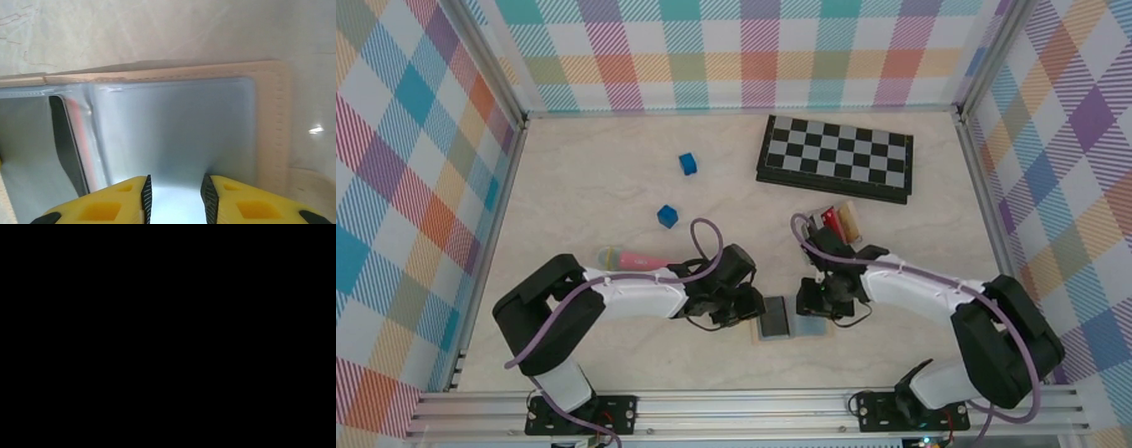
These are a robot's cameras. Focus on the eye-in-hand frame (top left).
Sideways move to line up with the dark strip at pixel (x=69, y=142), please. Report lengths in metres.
Maybe 0.053 meters left.

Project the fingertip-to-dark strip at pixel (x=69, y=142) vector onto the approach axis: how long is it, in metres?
Estimated 0.024 meters.

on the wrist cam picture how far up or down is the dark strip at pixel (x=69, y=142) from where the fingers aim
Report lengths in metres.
Estimate: 0.004 meters up.

